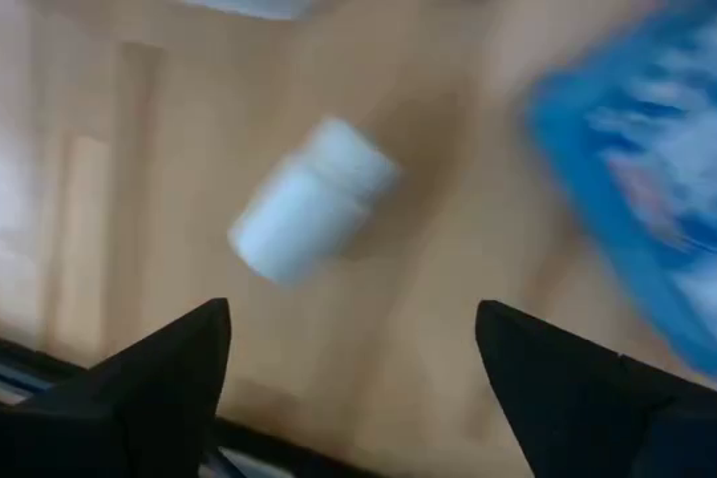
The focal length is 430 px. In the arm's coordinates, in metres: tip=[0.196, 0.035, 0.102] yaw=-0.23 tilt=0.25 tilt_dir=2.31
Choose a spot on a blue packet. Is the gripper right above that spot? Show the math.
Blue packet: pixel (673, 92)
Where the gripper would land: (383, 233)
Offset right in the picture ≈ 0.110 m
Offset up in the picture ≈ 0.063 m
Picture right, in the arm's axes = (cos(yaw), sin(yaw)) = (cos(-0.23), sin(-0.23)) = (0.974, -0.228)
Picture up, in the arm's axes = (-sin(yaw), cos(yaw)) = (0.228, 0.974)
Move = offset right × picture right + offset up × picture up = 0.110 × (0.974, -0.228) + 0.063 × (0.228, 0.974) = (0.122, 0.036) m
Goal = tip + move = (0.196, 0.035) + (0.122, 0.036) = (0.318, 0.071) m
Length of the move = √(0.122² + 0.036²) = 0.127 m
Lined up (within 0.02 m)? 0.127 ≥ 0.02, so no
